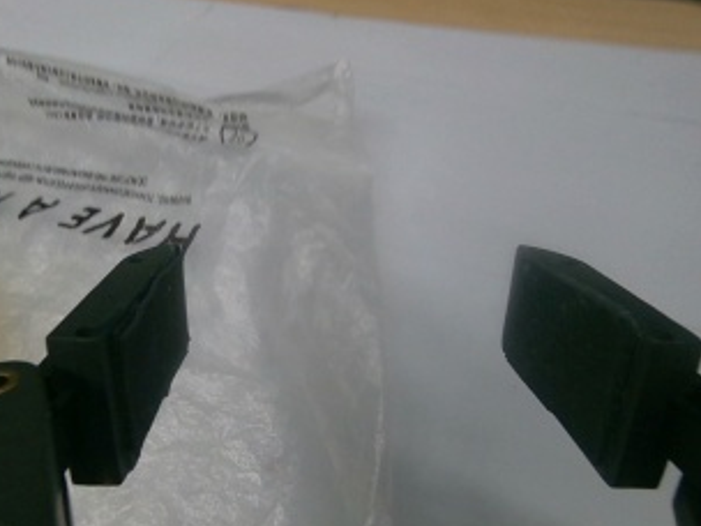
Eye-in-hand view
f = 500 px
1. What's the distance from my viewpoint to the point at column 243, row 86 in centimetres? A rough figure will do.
24 cm
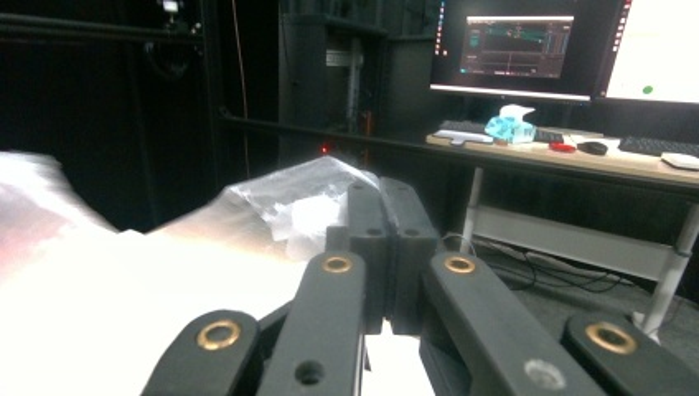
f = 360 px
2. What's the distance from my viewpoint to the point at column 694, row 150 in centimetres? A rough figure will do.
110 cm
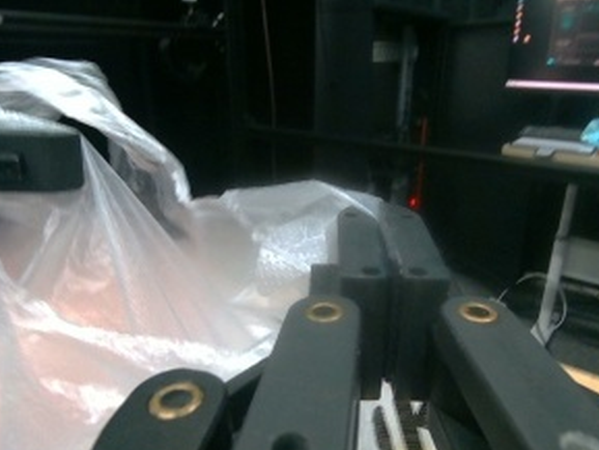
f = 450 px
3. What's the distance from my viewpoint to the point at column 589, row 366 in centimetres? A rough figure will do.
140 cm
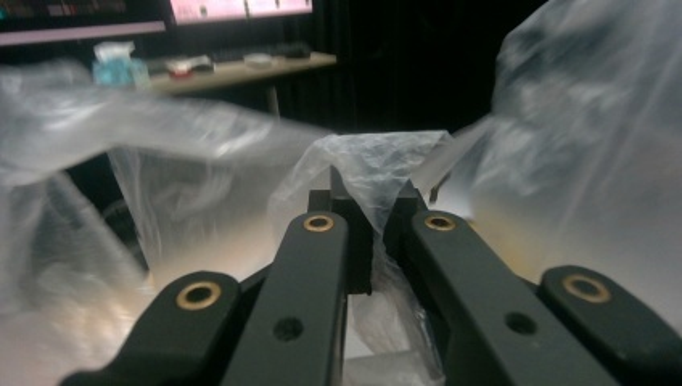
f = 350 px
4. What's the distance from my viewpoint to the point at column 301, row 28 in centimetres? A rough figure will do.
165 cm
